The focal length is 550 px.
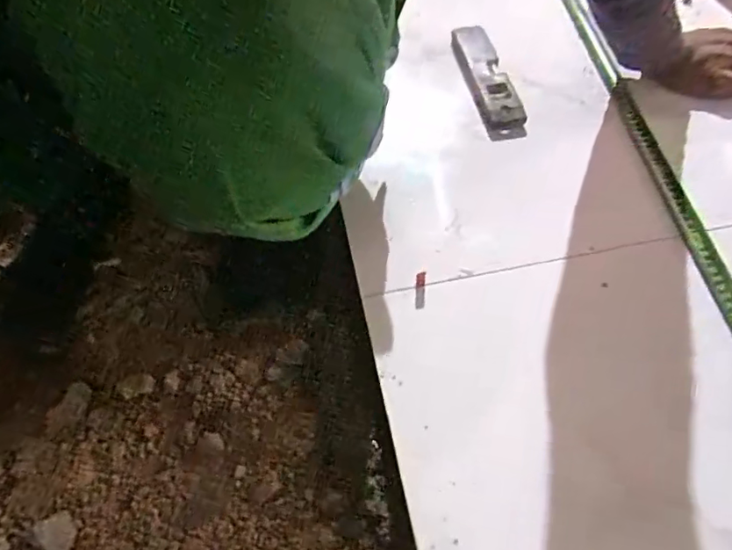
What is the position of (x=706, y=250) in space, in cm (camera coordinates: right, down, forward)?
(34.3, -2.4, 55.1)

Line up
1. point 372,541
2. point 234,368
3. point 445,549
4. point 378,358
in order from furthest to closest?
point 234,368
point 378,358
point 372,541
point 445,549

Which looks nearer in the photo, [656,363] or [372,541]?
[372,541]

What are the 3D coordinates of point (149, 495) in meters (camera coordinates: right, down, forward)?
(-0.189, 0.193, 0.476)

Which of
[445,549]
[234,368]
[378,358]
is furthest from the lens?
[234,368]

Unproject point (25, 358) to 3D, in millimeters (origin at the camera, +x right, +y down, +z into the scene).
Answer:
(-328, 80, 525)

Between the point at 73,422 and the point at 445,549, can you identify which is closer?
the point at 445,549

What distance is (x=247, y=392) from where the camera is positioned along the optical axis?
20.71 inches

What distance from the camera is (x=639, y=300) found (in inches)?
21.18

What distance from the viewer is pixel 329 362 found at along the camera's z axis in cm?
51.8

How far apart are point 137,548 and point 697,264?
575 mm

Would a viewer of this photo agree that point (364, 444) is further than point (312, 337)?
No

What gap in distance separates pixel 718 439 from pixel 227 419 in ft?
1.436

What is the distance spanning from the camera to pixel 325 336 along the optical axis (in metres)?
0.533

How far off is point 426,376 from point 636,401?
0.629ft

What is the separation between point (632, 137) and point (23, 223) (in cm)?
68.1

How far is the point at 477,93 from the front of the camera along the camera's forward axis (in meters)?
0.703

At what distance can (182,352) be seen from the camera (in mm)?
553

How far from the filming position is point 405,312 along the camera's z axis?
0.521 meters

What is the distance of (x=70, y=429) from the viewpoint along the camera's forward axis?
508mm

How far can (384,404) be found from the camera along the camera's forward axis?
46.2 centimetres

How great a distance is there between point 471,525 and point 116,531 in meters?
0.294

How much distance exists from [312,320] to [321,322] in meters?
0.010
